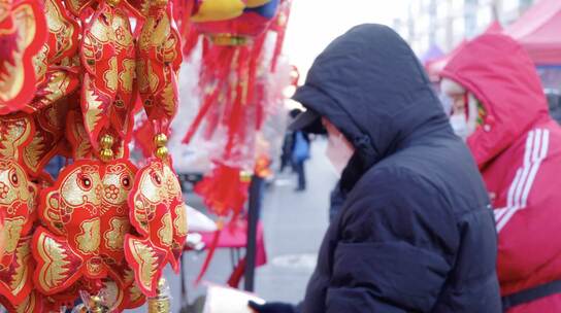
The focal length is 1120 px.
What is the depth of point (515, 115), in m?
3.177
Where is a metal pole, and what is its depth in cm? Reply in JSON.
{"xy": [252, 232], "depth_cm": 378.5}
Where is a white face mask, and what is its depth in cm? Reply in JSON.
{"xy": [464, 120], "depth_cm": 360.0}
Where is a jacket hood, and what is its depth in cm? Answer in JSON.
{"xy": [372, 96], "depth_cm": 243.8}
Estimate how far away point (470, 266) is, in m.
2.430
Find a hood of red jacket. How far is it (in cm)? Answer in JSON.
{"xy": [498, 92], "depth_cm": 324.0}
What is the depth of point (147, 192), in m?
2.043
